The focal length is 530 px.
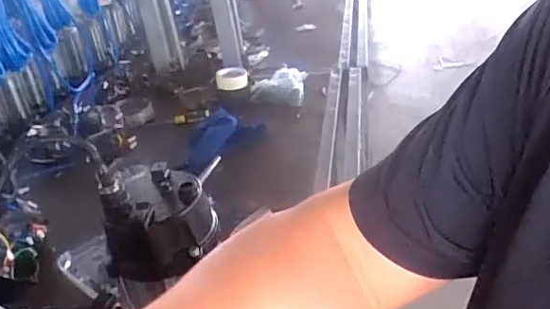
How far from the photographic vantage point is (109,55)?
220.4 cm

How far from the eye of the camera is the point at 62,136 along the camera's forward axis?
1.434 metres

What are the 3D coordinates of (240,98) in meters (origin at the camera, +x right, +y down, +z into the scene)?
(-0.100, -0.166, 1.559)

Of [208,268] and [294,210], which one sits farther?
[294,210]

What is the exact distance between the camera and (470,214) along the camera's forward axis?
0.299m

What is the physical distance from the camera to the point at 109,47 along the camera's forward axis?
220.8 cm

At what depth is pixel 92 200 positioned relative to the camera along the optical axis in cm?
126.7

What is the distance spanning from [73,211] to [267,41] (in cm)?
117.4

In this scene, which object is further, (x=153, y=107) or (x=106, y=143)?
(x=153, y=107)

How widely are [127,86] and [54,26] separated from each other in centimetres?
47.8

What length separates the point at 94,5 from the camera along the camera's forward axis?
1662 mm

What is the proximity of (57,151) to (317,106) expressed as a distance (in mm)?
767

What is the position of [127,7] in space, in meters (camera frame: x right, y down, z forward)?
(-0.624, -0.621, 2.240)

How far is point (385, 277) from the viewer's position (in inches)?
13.99

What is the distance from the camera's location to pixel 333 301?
34.1 centimetres

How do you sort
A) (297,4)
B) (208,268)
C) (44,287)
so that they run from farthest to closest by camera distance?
(297,4) > (44,287) > (208,268)

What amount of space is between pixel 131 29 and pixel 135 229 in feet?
6.598

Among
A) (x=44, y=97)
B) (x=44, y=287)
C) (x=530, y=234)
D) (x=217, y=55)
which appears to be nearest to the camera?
(x=530, y=234)

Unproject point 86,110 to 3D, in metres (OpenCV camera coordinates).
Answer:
(-0.537, -0.125, 1.506)

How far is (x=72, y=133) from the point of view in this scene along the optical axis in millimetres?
1492

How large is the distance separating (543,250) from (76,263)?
95.5cm

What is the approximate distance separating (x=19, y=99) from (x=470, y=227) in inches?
65.11

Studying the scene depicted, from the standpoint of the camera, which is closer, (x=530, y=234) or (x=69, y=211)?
(x=530, y=234)
